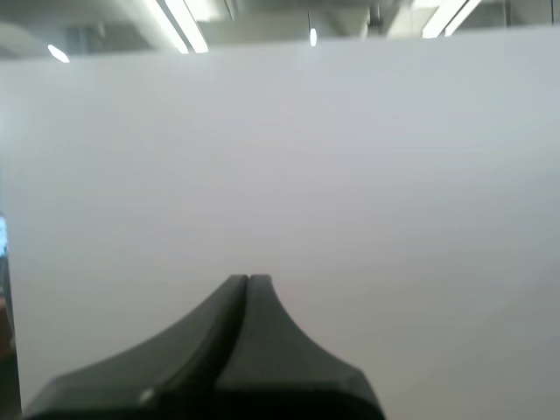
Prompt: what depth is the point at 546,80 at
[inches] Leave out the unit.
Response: 20.5

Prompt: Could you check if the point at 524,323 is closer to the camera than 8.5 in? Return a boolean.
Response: false

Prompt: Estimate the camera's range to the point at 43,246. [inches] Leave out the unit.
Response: 21.5

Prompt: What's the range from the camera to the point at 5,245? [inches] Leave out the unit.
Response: 21.1

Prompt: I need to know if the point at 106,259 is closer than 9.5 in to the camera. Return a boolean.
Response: false

